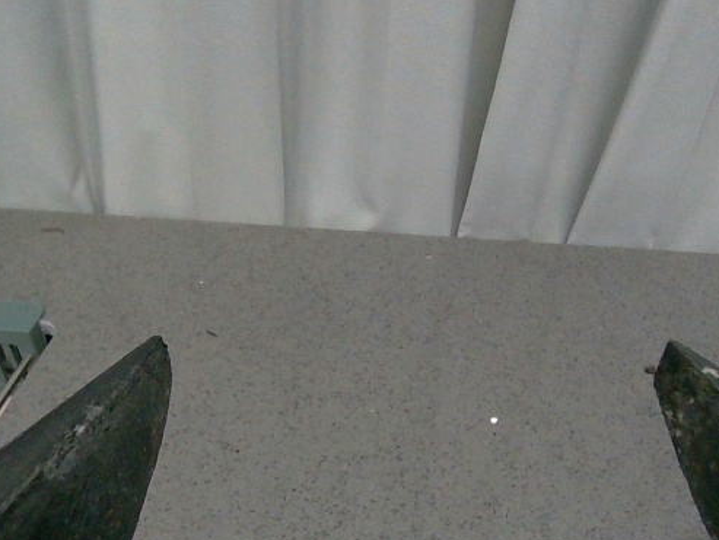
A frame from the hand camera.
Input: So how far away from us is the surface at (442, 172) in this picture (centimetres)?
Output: 62.2 cm or so.
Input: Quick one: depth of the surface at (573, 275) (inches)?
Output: Approximately 24.0 in.
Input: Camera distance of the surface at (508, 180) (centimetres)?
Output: Maybe 62.1 cm.
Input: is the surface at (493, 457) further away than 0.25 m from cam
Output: Yes
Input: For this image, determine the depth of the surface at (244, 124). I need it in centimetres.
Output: Looks like 59.9 cm.
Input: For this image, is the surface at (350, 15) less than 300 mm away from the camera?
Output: No
